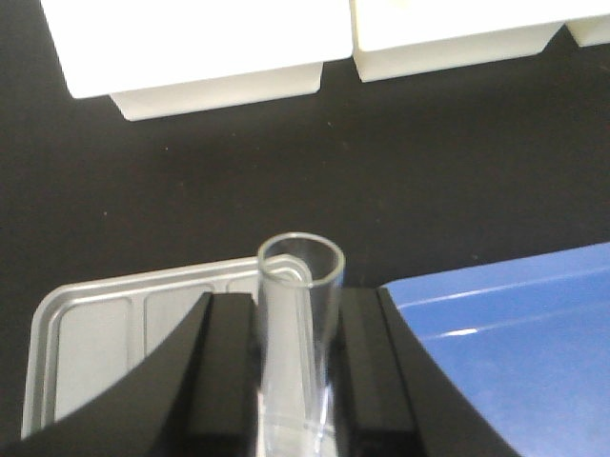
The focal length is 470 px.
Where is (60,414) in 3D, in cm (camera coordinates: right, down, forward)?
(-11.5, 10.1, 23.3)

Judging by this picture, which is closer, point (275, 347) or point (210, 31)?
point (275, 347)

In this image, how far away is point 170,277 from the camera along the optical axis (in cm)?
26.1

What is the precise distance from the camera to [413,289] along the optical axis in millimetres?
229

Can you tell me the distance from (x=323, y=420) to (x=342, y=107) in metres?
0.248

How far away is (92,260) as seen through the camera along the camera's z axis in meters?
0.273

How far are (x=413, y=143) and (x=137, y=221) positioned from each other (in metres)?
0.182

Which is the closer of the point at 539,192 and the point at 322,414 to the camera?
the point at 322,414

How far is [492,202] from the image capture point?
286mm

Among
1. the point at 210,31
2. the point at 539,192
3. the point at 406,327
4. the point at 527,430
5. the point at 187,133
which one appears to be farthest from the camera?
the point at 187,133

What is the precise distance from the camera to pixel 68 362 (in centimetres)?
24.5

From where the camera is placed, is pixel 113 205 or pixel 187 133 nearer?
pixel 113 205

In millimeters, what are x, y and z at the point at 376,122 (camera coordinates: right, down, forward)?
(56, -60, 318)

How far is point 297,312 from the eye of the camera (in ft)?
0.316

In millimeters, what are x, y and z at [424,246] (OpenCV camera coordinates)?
(75, 21, 273)

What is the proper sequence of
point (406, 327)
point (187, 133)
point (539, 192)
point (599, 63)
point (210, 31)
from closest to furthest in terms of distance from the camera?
point (406, 327)
point (210, 31)
point (539, 192)
point (187, 133)
point (599, 63)

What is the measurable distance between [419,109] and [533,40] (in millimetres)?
91

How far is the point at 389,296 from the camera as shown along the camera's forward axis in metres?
0.108

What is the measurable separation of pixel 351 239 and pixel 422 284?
0.190ft

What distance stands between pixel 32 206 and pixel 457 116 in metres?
0.279

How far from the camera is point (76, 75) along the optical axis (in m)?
0.252

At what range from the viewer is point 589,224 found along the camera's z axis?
278 millimetres

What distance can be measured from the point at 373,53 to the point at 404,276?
5.63 inches
